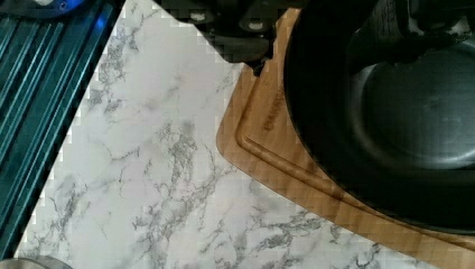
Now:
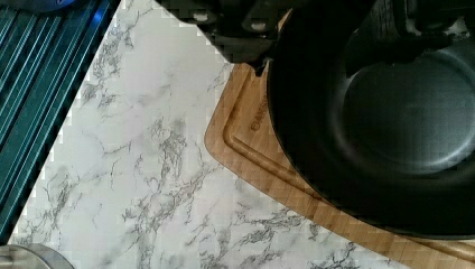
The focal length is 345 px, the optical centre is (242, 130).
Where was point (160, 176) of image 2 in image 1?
[171, 181]
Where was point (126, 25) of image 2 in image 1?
[130, 28]
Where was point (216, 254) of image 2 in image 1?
[233, 262]
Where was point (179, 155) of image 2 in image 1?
[190, 159]
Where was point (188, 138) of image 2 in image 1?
[198, 141]
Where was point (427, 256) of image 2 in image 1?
[459, 256]
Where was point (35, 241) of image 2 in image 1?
[42, 253]
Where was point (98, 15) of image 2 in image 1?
[101, 20]
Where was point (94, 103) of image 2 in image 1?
[100, 109]
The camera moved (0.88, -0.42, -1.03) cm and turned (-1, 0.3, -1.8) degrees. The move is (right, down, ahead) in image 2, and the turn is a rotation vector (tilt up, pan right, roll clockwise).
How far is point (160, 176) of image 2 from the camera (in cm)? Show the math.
Same point in image 1: (171, 181)
Lens distortion: small
Without the rotation = (171, 181) rotated by (1, -0.3, 1.8) degrees = (168, 173)
Parallax in x = 168 − 160 = 8 px, too small to triangulate
Depth ≈ 31.7 cm
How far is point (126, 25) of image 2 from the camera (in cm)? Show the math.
Same point in image 1: (130, 28)
Lens distortion: small
Without the rotation = (130, 28) rotated by (1, -0.3, 1.8) degrees = (131, 18)
Parallax in y = 18 − 25 = -7 px, too small to triangulate
Depth ≈ 38.2 cm
